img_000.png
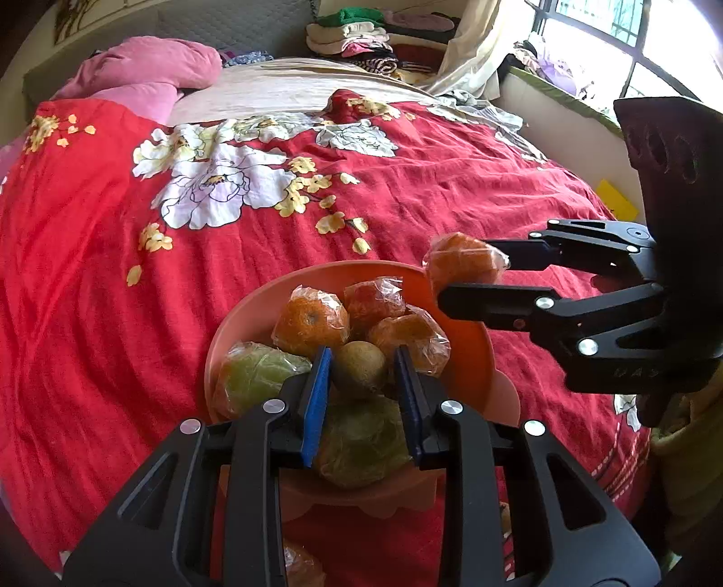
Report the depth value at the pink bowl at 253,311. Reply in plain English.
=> In this image, the depth of the pink bowl at 253,311 is roughly 0.147 m.
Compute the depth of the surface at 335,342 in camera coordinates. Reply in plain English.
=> The surface at 335,342 lies at roughly 0.135 m from the camera.
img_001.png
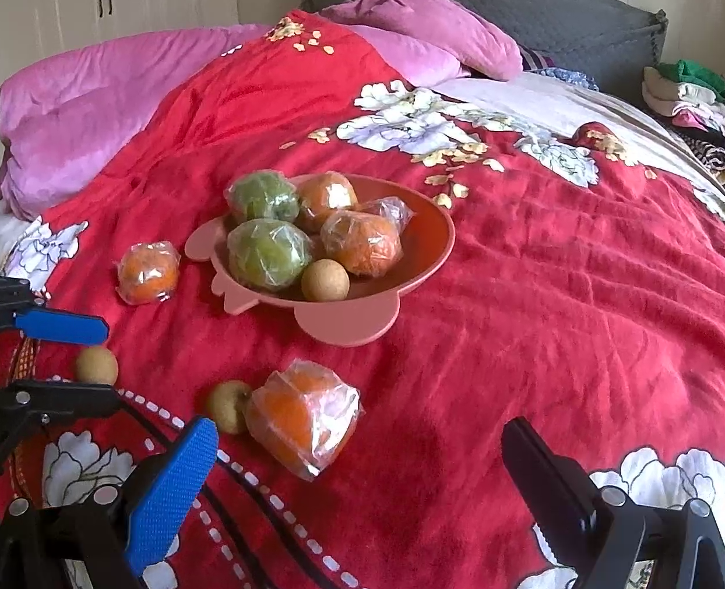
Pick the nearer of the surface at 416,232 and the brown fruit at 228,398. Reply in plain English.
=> Between the brown fruit at 228,398 and the surface at 416,232, the nearer to the camera turns out to be the brown fruit at 228,398.
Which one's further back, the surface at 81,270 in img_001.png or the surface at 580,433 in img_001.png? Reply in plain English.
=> In terms of distance to the camera, between the surface at 81,270 in img_001.png and the surface at 580,433 in img_001.png the larger belongs to the surface at 81,270 in img_001.png.
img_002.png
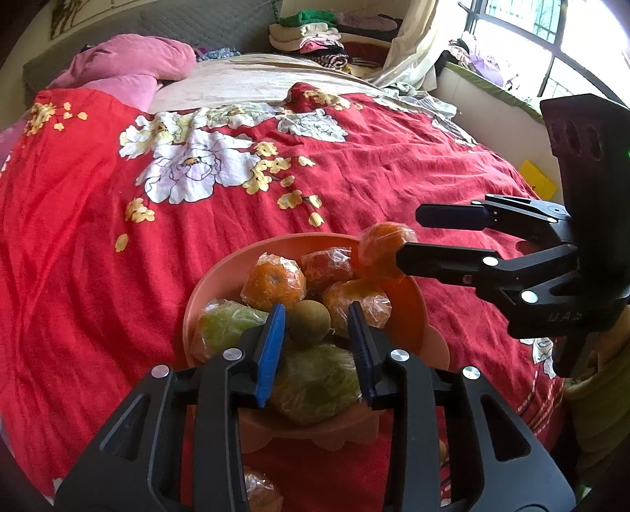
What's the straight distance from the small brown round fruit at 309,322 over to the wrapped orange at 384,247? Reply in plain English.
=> The Euclidean distance from the small brown round fruit at 309,322 to the wrapped orange at 384,247 measures 0.059 m.
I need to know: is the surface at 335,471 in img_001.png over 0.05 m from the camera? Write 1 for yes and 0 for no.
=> 1
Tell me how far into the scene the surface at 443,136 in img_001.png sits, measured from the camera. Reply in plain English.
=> The estimated depth of the surface at 443,136 in img_001.png from the camera is 0.357 m.
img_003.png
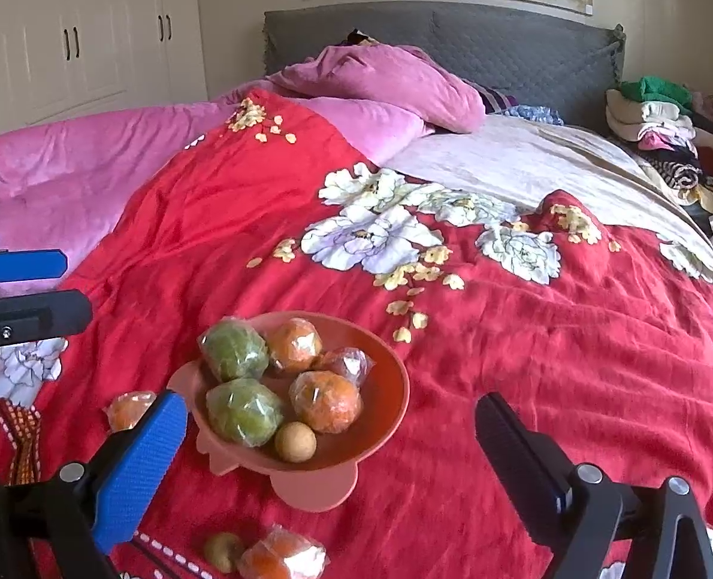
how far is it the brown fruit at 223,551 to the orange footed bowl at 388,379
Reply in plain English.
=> The brown fruit at 223,551 and the orange footed bowl at 388,379 are 0.150 m apart.
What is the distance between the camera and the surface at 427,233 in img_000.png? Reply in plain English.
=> Along the camera's viewing axis, the surface at 427,233 in img_000.png is 0.220 m out.
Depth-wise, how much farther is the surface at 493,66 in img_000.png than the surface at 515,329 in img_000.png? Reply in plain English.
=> Seen from the camera, the surface at 493,66 in img_000.png lies further off than the surface at 515,329 in img_000.png by about 1.061 m.
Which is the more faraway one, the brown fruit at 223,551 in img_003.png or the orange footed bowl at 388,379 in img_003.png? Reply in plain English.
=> Comparing how far the brown fruit at 223,551 in img_003.png and the orange footed bowl at 388,379 in img_003.png are from the camera, the farther is the orange footed bowl.
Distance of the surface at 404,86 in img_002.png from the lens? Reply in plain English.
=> Seen from the camera, the surface at 404,86 in img_002.png lies at a depth of 1.300 m.
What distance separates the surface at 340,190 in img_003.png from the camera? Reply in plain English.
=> The estimated depth of the surface at 340,190 in img_003.png from the camera is 0.546 m.
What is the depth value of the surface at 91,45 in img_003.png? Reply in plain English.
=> The camera is separated from the surface at 91,45 in img_003.png by 1.452 m.
